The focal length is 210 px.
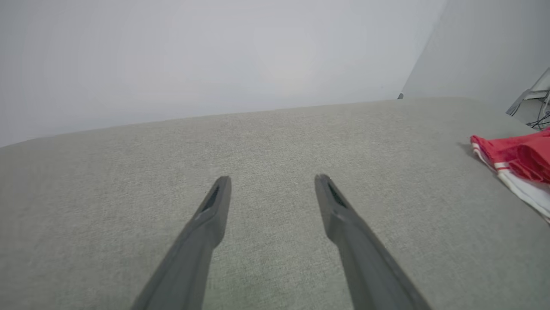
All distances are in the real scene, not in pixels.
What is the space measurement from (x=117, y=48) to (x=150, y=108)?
13.0cm

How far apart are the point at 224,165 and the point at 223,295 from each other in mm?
143

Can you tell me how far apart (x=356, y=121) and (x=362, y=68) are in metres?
0.302

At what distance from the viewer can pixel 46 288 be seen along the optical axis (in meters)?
0.157

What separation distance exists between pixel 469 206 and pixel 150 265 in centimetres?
34.7

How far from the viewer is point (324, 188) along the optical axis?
9.0 cm

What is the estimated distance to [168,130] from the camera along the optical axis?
32.8cm

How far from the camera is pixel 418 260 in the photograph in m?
0.191

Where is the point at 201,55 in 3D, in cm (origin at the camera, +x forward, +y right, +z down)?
(43.1, -14.7, -19.5)

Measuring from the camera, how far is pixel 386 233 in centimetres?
20.8

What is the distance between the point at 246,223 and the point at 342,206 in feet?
0.486

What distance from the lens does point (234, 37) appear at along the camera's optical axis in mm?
431

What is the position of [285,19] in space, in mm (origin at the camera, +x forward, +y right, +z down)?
(441, 28, -279)

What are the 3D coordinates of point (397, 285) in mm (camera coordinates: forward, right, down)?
(52, 32, 35)

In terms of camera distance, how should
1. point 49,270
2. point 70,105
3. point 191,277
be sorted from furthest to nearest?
point 70,105 > point 49,270 > point 191,277

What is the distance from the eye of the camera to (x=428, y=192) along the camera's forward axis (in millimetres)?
250

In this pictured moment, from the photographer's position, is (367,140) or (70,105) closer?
(367,140)

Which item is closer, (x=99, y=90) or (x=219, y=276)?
(x=219, y=276)

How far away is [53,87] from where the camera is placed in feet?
1.232

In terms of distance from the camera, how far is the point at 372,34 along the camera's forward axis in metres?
0.530

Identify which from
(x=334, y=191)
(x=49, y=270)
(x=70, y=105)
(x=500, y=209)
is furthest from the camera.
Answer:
(x=70, y=105)

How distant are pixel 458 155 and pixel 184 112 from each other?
53.6 cm
